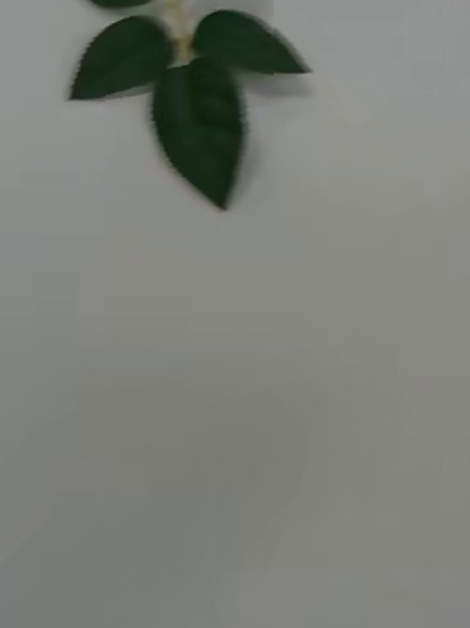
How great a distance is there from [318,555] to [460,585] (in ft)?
0.184

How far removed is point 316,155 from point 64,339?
0.148 metres

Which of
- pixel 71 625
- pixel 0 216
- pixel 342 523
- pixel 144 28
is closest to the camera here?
pixel 71 625

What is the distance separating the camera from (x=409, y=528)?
0.837ft

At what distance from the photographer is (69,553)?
0.237 meters

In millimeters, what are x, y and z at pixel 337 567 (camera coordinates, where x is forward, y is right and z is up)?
(245, 38, -93)

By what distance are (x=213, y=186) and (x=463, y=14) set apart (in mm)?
203

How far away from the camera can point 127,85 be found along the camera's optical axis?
32.9 cm

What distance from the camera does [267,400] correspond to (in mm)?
272

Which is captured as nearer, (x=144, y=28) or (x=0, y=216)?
(x=0, y=216)

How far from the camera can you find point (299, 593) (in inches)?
9.44

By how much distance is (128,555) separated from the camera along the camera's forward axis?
23.9cm

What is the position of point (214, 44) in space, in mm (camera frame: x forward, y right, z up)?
(340, -9, 130)

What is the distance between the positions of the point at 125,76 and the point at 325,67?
0.337 ft

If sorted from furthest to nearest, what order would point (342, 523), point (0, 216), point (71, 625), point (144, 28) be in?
1. point (144, 28)
2. point (0, 216)
3. point (342, 523)
4. point (71, 625)

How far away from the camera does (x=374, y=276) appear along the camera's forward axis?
30.5 centimetres

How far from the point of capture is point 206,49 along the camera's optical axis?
339mm

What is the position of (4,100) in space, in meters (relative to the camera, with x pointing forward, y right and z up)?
(0.319, -0.101, 0.094)

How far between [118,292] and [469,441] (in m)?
0.156

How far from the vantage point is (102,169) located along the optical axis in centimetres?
31.0

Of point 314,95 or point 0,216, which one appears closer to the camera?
point 0,216

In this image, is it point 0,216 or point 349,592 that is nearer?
point 349,592

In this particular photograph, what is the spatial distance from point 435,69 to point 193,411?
0.236m
